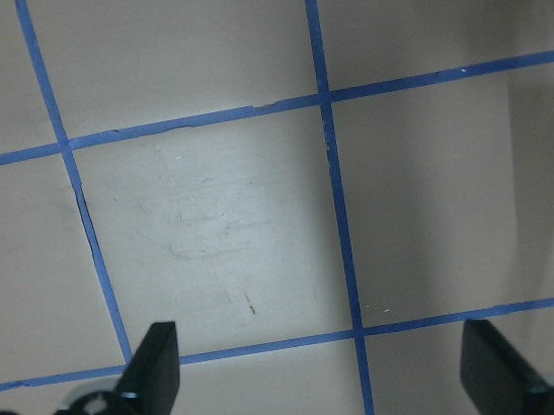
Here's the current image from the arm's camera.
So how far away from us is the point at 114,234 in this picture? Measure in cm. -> approximately 46.1 centimeters
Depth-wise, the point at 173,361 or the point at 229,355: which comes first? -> the point at 173,361
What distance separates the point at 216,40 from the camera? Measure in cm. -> approximately 41.0 centimeters
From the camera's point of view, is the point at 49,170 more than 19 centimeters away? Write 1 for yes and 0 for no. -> 1
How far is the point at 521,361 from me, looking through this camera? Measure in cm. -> approximately 11.8 centimeters
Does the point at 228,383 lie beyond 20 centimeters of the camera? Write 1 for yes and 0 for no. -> 1
